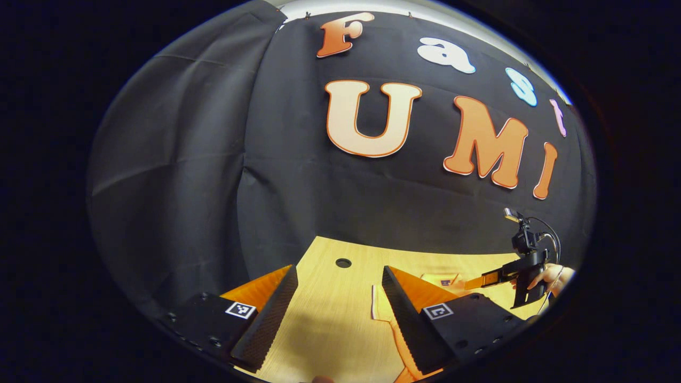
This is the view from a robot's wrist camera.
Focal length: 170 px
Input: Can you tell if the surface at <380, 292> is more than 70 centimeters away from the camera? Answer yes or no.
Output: No.
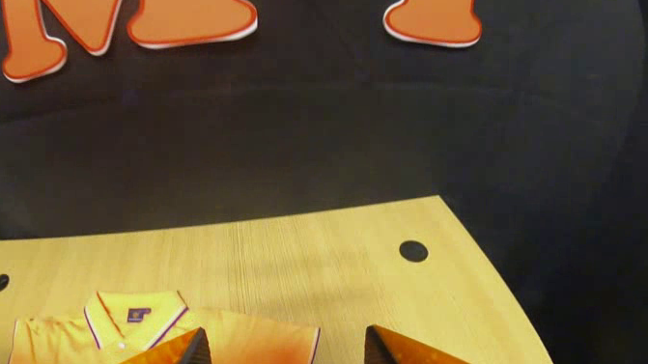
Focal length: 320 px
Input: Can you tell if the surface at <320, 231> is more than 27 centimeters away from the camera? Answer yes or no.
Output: Yes.
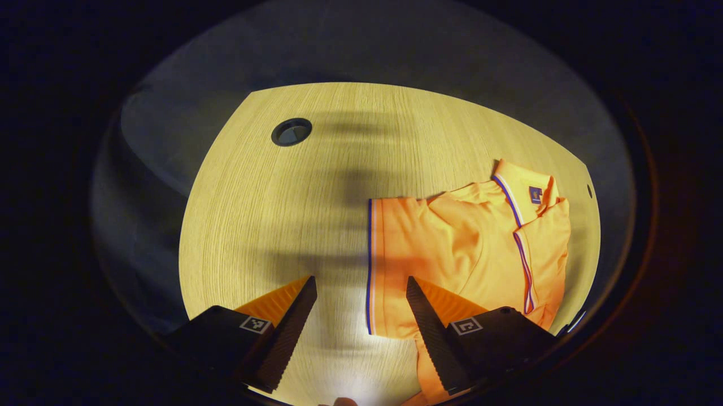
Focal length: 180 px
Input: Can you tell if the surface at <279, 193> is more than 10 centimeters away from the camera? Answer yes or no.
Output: Yes.
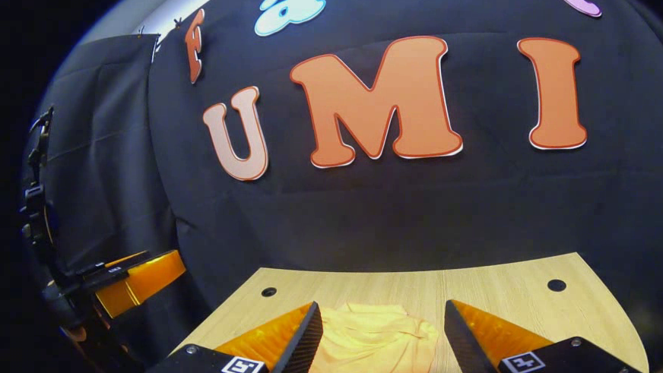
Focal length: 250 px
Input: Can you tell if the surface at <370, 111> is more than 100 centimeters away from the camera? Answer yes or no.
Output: No.
